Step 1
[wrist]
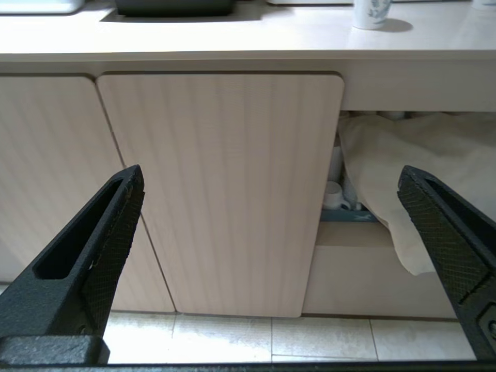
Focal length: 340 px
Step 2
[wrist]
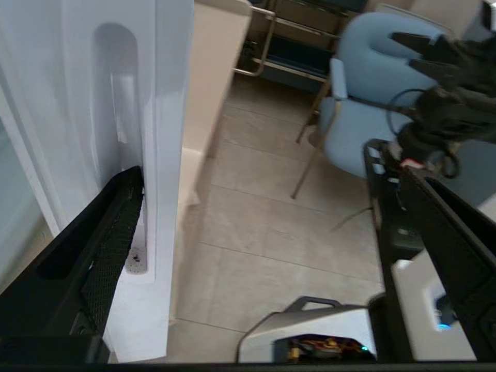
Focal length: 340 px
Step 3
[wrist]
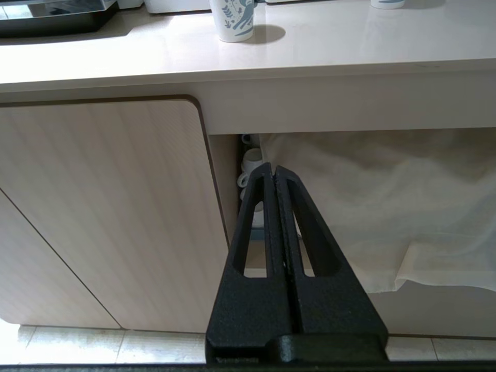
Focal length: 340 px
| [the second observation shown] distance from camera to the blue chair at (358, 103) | 162 cm. |
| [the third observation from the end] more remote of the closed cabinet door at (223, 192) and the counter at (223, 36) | The closed cabinet door. |
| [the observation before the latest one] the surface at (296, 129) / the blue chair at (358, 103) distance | 53 cm. |
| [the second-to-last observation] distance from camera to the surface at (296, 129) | 210 cm. |
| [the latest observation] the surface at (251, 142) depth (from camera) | 83 cm. |
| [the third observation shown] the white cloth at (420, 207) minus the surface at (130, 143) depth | 20 cm. |
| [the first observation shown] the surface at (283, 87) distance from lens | 55 cm. |
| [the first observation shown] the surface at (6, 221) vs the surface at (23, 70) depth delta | 27 cm. |
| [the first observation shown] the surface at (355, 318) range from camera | 112 cm. |
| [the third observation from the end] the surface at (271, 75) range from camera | 54 cm. |
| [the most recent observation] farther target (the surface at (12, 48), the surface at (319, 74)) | The surface at (12, 48). |
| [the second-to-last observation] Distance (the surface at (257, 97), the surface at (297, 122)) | 31 cm. |
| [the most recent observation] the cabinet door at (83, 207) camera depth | 65 cm. |
